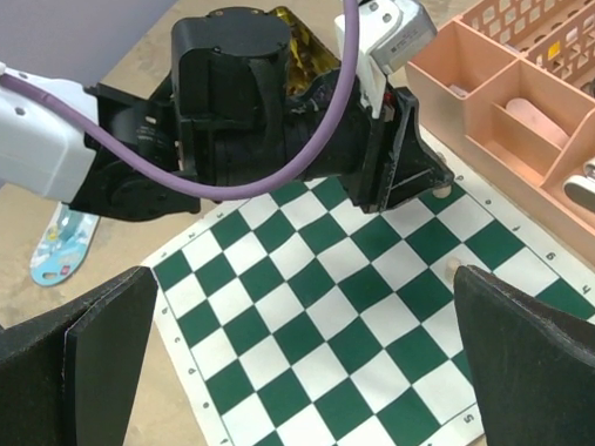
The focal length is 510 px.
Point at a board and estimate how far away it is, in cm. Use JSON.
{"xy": [304, 318], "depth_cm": 45.7}
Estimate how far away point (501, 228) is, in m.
0.441
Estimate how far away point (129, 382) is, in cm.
12.8
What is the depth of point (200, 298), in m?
0.505
